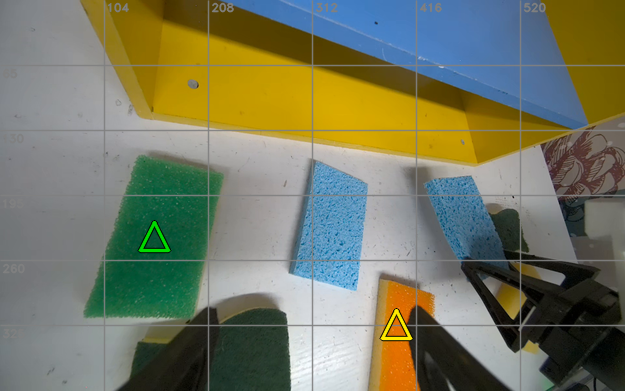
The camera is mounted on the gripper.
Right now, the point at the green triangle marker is 14.5 centimetres from the gripper tips.
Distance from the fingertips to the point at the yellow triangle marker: 19.4 centimetres.
